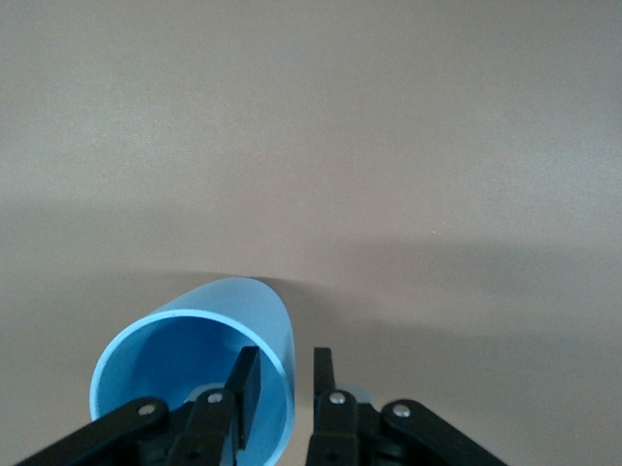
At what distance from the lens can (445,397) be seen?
0.824 ft

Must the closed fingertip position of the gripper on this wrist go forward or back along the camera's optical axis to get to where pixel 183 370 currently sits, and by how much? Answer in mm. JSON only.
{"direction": "forward", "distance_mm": 43}

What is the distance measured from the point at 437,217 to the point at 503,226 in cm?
4.2

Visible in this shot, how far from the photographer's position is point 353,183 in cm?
23.5

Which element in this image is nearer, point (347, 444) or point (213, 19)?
point (347, 444)

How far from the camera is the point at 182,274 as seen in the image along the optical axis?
9.65 inches

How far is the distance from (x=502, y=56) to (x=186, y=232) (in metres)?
0.223

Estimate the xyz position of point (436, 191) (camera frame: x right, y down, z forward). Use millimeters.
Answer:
(77, -27, 234)

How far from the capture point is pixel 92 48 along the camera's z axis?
229 mm

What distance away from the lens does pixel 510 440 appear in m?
0.254

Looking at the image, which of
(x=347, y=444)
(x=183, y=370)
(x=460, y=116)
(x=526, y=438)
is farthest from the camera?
(x=526, y=438)

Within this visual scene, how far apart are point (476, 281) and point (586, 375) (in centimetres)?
9.9

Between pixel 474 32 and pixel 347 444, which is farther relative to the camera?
pixel 474 32

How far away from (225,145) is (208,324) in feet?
0.382

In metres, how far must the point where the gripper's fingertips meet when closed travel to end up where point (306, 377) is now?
0.096

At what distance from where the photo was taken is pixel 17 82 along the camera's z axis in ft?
0.762

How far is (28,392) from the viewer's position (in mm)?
259

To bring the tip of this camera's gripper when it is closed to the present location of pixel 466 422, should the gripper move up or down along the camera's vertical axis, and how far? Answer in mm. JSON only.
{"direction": "down", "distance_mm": 68}

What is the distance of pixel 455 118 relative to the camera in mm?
228

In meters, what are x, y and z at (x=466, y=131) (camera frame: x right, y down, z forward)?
(0.093, -0.063, 0.229)

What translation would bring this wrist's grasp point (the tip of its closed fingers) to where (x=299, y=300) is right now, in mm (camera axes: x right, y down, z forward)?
(2, -17, 81)

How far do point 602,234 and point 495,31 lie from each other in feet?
0.467

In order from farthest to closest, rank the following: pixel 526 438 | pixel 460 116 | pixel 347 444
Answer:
pixel 526 438
pixel 460 116
pixel 347 444

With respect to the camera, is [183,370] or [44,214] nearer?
[183,370]

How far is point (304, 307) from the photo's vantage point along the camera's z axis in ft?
0.806

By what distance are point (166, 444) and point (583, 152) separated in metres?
0.265

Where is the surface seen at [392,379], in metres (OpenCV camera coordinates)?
(0.053, 0.097, 0.251)
